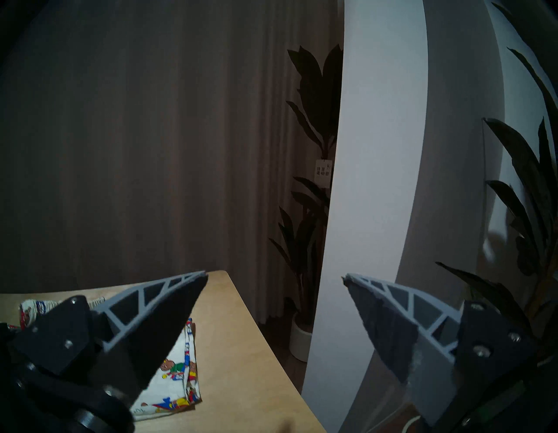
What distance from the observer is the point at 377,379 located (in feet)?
1.50

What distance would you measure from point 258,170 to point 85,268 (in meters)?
0.94

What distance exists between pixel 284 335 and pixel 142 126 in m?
1.37

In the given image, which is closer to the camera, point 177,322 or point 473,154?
point 177,322

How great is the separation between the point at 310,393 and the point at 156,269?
0.85 meters

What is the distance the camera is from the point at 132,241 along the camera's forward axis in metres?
0.91

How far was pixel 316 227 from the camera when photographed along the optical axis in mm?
1055

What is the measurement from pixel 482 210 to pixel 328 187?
59.4 centimetres

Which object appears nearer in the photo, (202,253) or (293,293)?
(202,253)

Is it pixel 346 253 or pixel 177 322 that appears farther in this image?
pixel 346 253

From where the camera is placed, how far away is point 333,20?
3.547 feet

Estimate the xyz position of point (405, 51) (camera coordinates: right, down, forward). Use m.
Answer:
(0.223, -0.282, 0.307)

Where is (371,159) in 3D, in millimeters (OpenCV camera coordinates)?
(189, -109, 409)

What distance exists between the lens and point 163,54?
76.9cm

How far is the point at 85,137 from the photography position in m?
0.72

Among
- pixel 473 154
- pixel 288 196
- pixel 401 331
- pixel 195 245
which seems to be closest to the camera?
pixel 401 331

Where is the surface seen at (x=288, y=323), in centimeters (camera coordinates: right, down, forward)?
(8.3, 73.4, 139.1)

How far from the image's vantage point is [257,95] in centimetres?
99.3

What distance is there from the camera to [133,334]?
0.188ft

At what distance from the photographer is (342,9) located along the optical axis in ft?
3.60

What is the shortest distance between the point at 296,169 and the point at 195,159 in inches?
21.72

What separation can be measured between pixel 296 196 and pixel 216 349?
2.221ft

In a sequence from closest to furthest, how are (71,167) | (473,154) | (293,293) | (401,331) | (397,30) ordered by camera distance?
(401,331)
(397,30)
(473,154)
(71,167)
(293,293)
